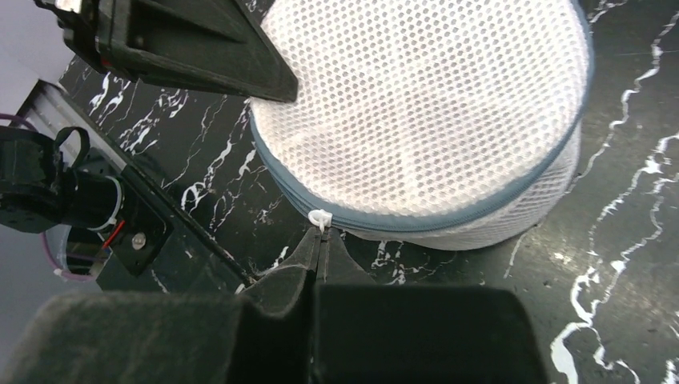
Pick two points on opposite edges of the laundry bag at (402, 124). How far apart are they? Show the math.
True size ≈ 14.2 cm
Edges: (252, 124), (579, 124)
Apparent size = 579 − 252 = 327 px
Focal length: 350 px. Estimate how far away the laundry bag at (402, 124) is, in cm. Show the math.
Depth = focal length × true size ÷ apparent size = 350 × 14.2 ÷ 327 = 15.2 cm
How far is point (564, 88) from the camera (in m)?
0.134
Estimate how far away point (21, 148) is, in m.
0.306
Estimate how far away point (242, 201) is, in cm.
34.7
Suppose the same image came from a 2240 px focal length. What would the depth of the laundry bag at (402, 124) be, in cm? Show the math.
Depth = focal length × true size ÷ apparent size = 2240 × 14.2 ÷ 327 = 97.3 cm
